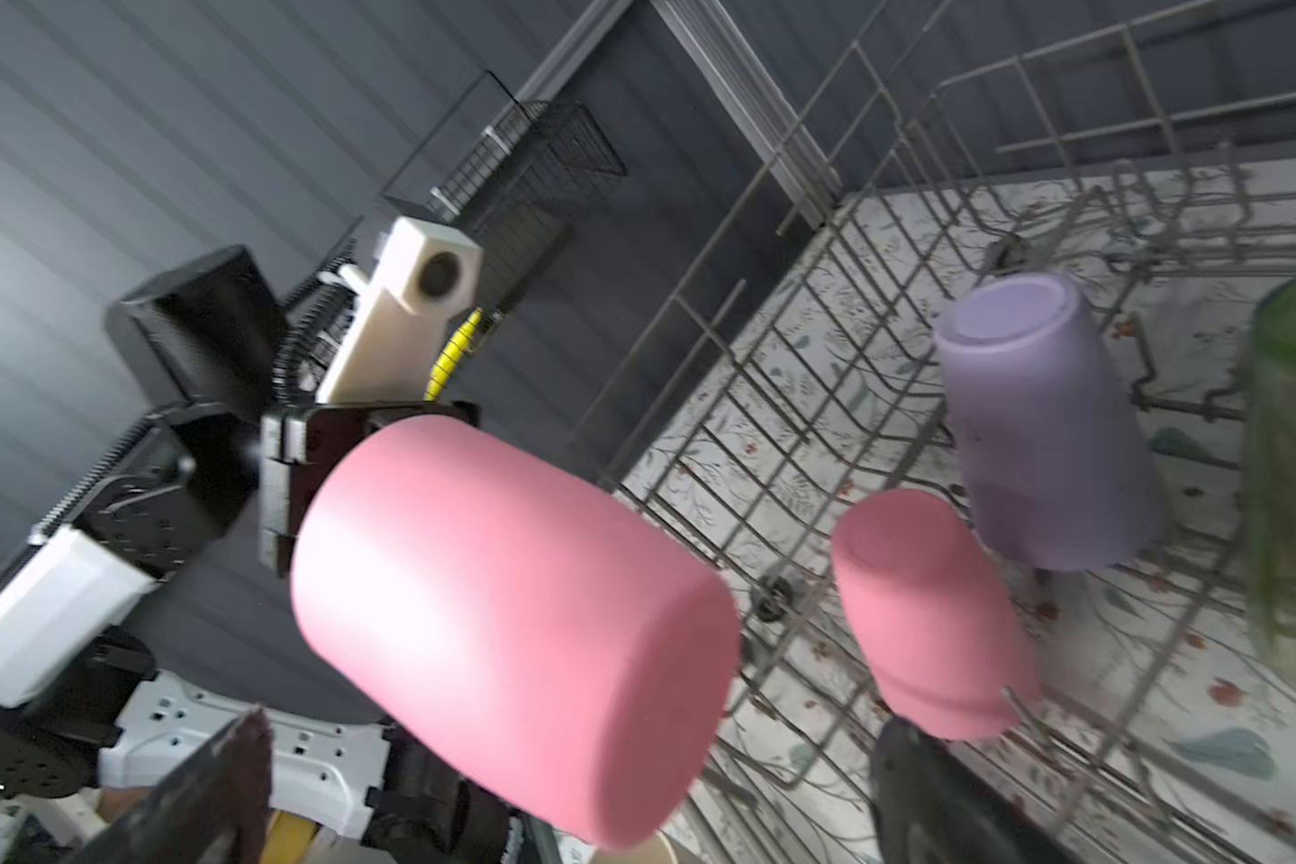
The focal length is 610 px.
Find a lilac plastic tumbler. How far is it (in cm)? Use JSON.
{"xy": [1067, 504], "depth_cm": 29.0}
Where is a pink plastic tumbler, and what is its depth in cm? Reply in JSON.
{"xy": [515, 613], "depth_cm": 12.6}
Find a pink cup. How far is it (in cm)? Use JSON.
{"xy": [923, 594], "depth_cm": 26.8}
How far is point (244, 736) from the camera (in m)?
0.09
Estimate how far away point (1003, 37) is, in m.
0.52
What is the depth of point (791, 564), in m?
0.49
